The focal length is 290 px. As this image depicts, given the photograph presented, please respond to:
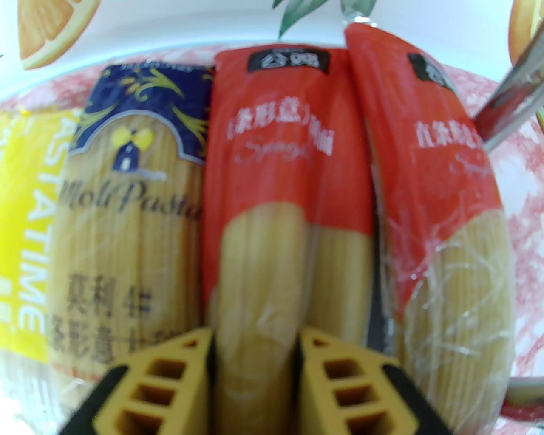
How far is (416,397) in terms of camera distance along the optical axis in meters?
0.04

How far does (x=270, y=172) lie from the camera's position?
0.308 feet

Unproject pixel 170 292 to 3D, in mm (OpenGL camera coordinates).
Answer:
(-30, -31, -94)

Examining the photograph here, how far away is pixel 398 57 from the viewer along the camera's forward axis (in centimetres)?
11.2

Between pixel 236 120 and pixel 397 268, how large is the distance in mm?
82

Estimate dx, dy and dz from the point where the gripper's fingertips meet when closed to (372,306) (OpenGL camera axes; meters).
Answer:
(0.042, 0.011, -0.006)

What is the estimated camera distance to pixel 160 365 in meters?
0.07

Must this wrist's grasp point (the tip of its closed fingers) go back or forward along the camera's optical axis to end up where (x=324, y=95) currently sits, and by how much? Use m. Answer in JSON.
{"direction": "forward", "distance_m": 0.022}

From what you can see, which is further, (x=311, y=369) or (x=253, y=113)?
(x=253, y=113)

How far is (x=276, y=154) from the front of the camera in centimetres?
9.6

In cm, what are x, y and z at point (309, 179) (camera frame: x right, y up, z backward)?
(1.9, 0.9, -9.8)

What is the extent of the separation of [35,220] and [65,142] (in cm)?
4.3

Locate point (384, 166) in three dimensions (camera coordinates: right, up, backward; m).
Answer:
(0.050, 0.015, -0.101)

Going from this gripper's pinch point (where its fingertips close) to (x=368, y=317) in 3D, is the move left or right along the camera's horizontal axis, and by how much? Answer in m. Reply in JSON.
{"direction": "right", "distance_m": 0.040}

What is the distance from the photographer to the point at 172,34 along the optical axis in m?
0.27

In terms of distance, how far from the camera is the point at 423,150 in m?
0.09

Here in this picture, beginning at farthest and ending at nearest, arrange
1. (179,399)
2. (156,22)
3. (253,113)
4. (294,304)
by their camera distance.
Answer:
(156,22) > (253,113) > (294,304) > (179,399)

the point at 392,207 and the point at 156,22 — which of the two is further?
the point at 156,22

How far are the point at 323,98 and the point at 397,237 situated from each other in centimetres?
6.4

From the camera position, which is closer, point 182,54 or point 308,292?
point 308,292

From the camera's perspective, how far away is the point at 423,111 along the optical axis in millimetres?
99

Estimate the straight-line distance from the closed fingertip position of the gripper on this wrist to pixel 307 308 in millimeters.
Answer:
21

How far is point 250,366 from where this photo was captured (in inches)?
2.87

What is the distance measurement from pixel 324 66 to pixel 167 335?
130 millimetres

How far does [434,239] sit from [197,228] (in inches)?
3.46

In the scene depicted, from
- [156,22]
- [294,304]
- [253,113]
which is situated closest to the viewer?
[294,304]

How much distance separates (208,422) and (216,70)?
0.15 m
